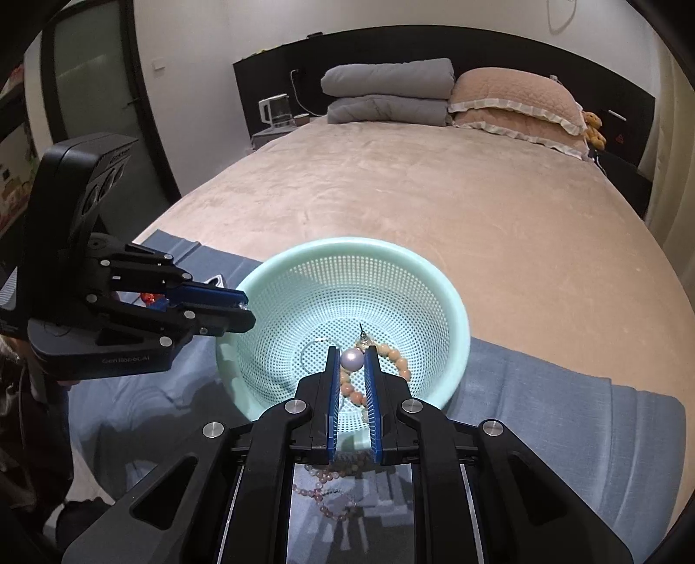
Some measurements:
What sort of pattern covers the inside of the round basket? Lots of small holes
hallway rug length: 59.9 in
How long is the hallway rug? The hallway rug is 59.9 inches long.
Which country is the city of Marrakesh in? Morocco
In the actual world, the cloth at (543, 391) is how far from the point at (352, 359)? Roughly is fine. Tell me briefly. Somewhere around 23 centimetres.
Between the point at (545, 207) and the point at (172, 421), how far is it? Roughly is fine. Tell me briefly. 73 centimetres
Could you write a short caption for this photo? A gripper reaches towards beaded jewellery in a plastic basket at the foot of a neatly made bed.
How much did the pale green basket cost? I can't tell what the basket cost from a photo.
